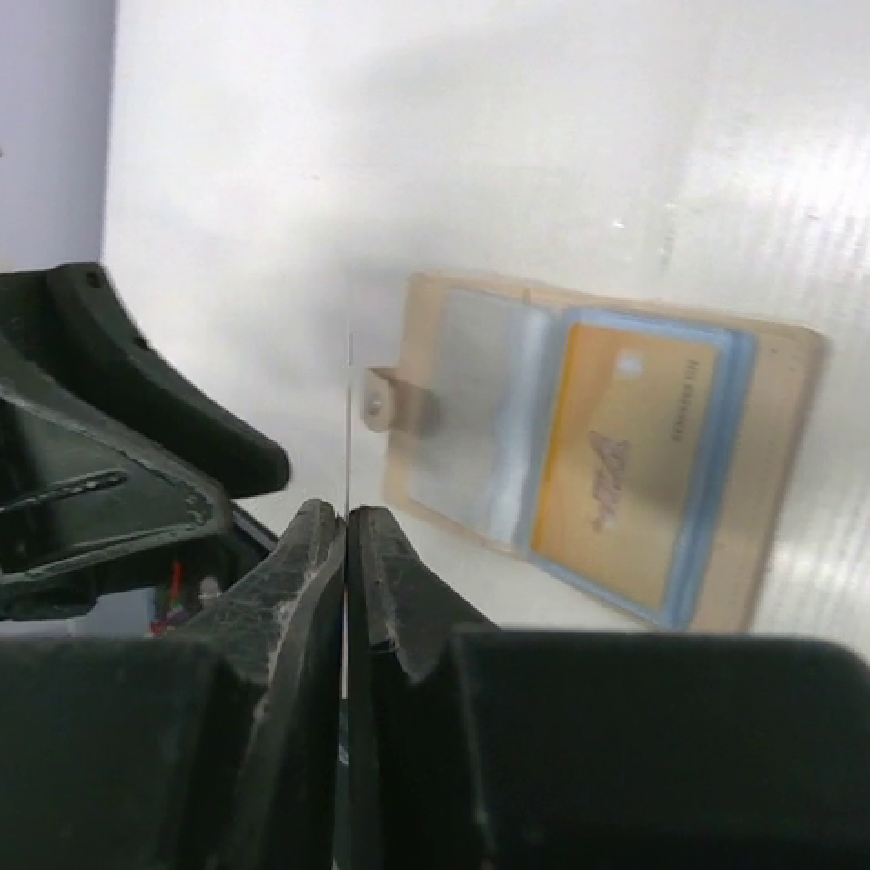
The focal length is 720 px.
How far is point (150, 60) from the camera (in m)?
0.57
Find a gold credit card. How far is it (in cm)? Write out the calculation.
Position in the image: (632, 388)
Edge pixels: (598, 583), (645, 333)
Apparent span = sqrt((645 - 598)^2 + (583 - 333)^2) = 254 px
True span ≈ 8.6 cm
Distance = focal length * true span / apparent span = 720 * 8.6 / 254 = 24.4 cm
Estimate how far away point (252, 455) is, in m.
0.24
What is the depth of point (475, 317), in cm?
29.0
